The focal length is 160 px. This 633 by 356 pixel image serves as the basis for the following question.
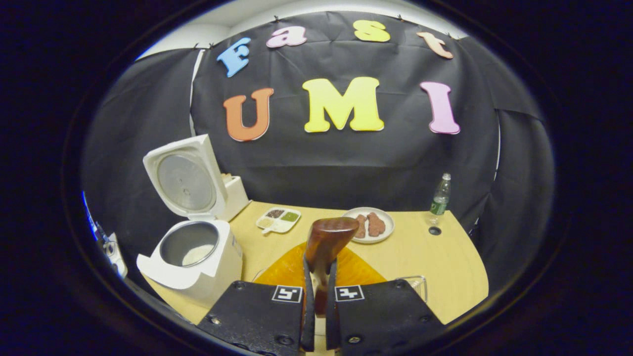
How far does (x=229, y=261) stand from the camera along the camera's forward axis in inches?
11.09

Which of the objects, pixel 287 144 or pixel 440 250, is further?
pixel 287 144

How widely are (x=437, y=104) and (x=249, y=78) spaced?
38.40 inches

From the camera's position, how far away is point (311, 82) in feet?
2.047

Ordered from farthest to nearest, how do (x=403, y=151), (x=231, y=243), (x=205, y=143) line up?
1. (x=403, y=151)
2. (x=231, y=243)
3. (x=205, y=143)

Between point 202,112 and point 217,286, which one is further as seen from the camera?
point 202,112

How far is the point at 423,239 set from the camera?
1.345 feet

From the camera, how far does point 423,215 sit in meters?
0.533

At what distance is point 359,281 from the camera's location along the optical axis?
0.074 meters

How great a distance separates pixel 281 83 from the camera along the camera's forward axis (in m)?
0.636

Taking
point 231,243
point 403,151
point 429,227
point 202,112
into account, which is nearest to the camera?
point 231,243

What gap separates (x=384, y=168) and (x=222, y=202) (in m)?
0.635

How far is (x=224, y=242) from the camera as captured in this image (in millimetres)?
293

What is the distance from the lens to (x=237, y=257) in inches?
13.10

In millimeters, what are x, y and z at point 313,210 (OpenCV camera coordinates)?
(-19, 143, 678)

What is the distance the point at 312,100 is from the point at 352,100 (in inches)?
7.41

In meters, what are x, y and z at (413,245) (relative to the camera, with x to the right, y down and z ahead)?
(0.298, 0.228, 0.399)

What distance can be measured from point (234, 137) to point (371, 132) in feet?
2.280

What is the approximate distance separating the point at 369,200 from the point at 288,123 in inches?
22.22

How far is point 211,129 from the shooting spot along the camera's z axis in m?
0.732

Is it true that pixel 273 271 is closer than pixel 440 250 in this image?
Yes

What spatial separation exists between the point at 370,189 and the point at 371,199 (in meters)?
0.060

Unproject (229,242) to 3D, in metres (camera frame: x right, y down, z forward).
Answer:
(-0.215, 0.166, 0.318)
